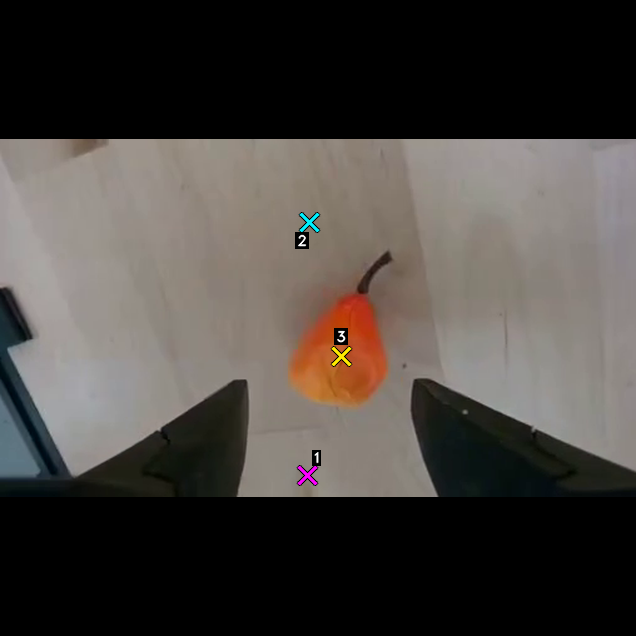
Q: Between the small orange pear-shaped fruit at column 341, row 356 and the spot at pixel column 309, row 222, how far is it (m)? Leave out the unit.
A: 0.045
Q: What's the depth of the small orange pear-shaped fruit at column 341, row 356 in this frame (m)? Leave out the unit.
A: 0.123
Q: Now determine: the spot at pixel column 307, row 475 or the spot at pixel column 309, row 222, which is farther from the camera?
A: spot at pixel column 307, row 475
